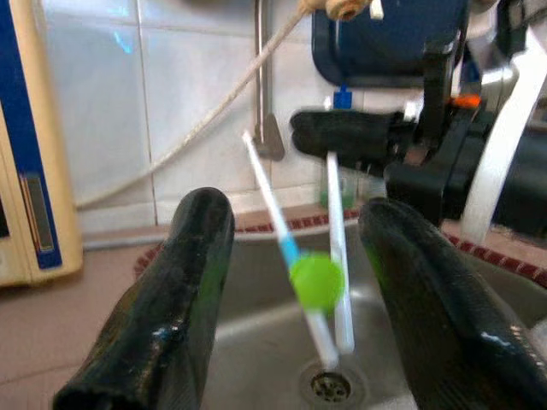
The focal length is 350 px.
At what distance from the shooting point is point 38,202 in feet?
0.972

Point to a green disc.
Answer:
[316,279]

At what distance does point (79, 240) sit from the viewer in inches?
13.72

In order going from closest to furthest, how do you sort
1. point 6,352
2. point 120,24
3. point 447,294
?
point 447,294 < point 6,352 < point 120,24

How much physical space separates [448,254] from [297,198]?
556mm

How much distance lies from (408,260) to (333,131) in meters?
0.131

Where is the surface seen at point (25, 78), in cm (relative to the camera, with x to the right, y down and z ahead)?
(-19.9, -10.1, 27.3)

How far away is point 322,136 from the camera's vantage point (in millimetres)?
199

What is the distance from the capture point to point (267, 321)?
534 millimetres

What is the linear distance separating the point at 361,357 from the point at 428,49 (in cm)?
45.6

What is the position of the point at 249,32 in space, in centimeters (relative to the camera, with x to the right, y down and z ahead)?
(-3.9, -26.1, 52.0)

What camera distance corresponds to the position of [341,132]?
19.3 centimetres

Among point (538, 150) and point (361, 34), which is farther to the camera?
point (361, 34)

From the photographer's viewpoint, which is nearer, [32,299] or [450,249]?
[450,249]

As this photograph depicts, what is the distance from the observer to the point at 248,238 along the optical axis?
0.493 meters

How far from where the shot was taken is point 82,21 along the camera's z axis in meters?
0.422

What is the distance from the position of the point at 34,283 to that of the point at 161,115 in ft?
0.866

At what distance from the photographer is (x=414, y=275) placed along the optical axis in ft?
0.239
